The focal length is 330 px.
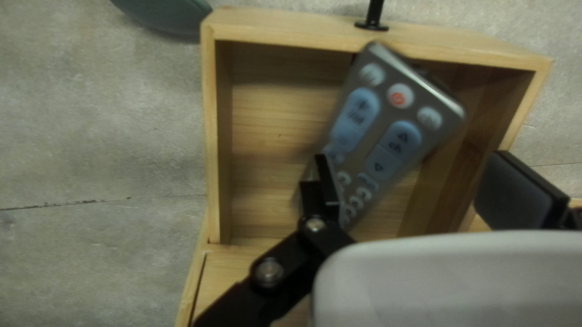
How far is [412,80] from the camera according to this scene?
137mm

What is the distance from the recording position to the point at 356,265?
7.6 centimetres

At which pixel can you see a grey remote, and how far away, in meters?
(388, 120), 0.151 meters

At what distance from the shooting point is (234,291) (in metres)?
0.10

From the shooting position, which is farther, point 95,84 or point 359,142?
point 95,84

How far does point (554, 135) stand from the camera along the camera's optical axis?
0.829ft

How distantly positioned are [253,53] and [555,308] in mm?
180

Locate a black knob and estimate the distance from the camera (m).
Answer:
[373, 16], 0.158 m

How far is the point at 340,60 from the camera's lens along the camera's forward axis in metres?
0.20

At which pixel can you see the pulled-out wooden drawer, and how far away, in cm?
[272, 108], 21.8 cm

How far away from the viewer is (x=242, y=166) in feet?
0.78

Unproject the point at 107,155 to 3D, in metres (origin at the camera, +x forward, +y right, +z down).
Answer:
(0.260, -0.145, -0.006)

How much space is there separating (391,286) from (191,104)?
0.657ft

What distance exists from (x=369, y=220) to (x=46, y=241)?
11.94 inches

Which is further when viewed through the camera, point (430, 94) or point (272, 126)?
point (272, 126)

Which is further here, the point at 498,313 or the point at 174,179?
the point at 174,179

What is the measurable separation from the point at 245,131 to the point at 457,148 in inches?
5.40

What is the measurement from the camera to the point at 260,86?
0.21 m

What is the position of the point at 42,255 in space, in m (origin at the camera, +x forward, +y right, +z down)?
(0.325, -0.247, 0.092)

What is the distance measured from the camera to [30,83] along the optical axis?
22.6 centimetres
